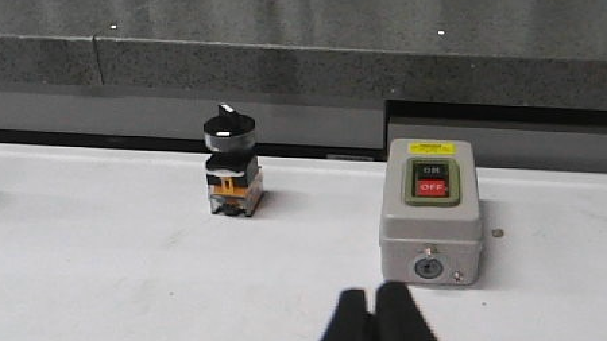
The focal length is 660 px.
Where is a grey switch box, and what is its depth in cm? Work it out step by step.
Pixel: (433, 206)
Edges: (381, 210), (482, 214)
Apparent span = √((482 − 381)² + (214 − 210)²) = 101 px
Real span ≈ 5.8 cm
Depth = focal length × real span / apparent span = 660 × 5.8 / 101 = 37.9 cm
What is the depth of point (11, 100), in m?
0.55
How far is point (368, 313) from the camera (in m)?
0.10
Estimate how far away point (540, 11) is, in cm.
58.9
